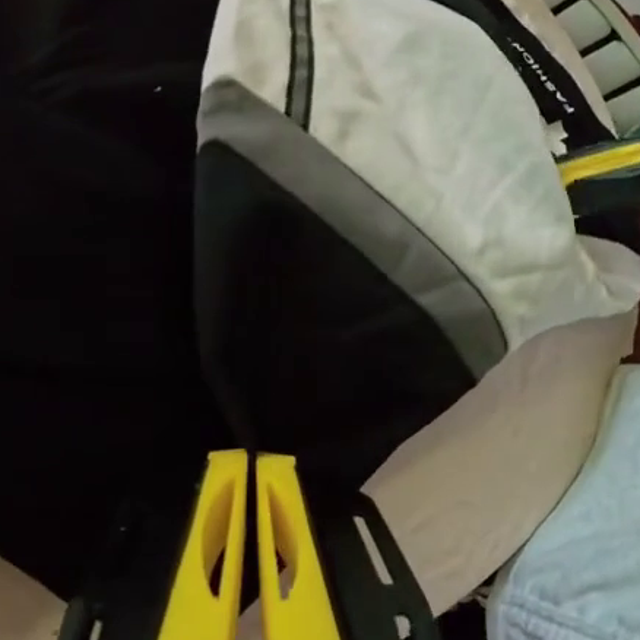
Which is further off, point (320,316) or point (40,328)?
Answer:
point (320,316)
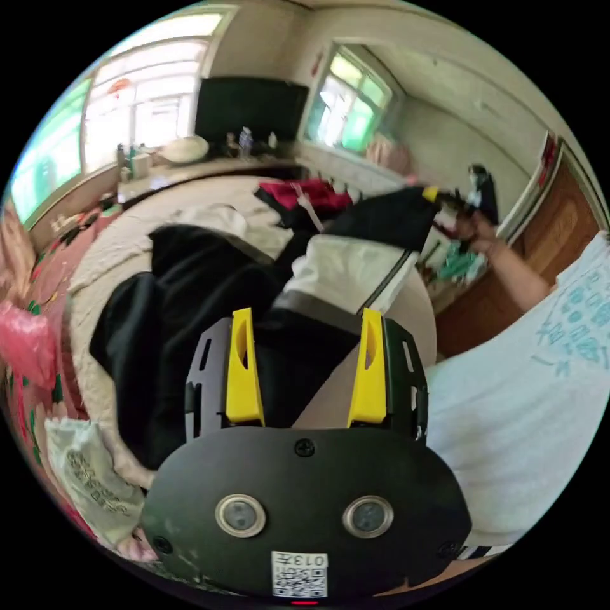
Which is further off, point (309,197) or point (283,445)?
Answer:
point (309,197)
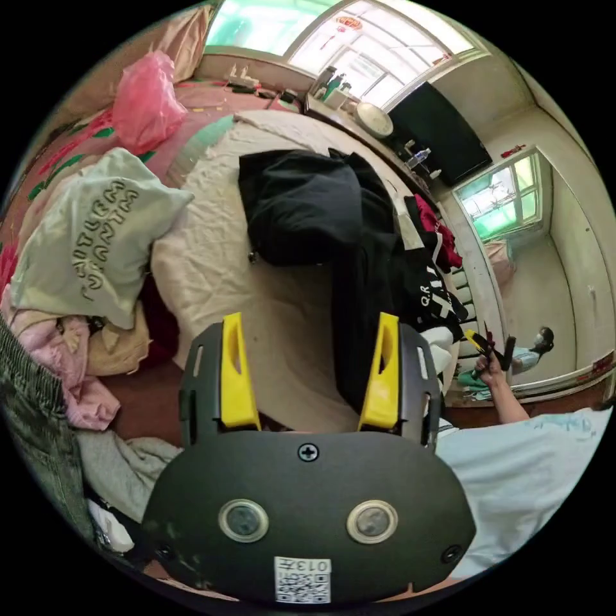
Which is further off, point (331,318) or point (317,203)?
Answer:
point (331,318)
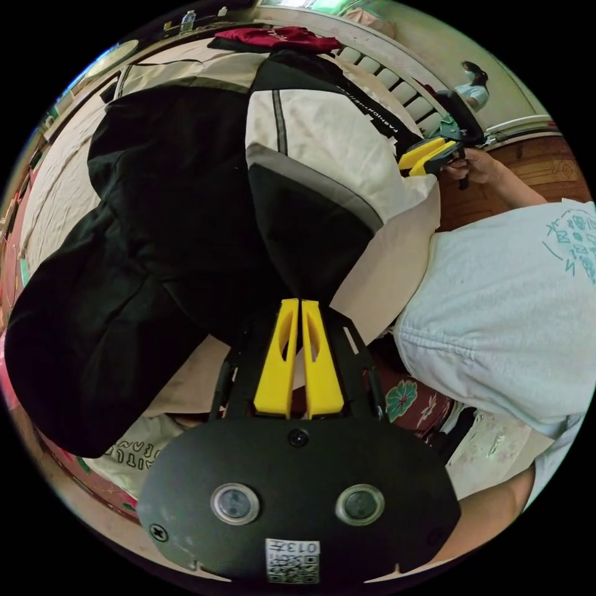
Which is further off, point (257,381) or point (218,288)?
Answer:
point (218,288)
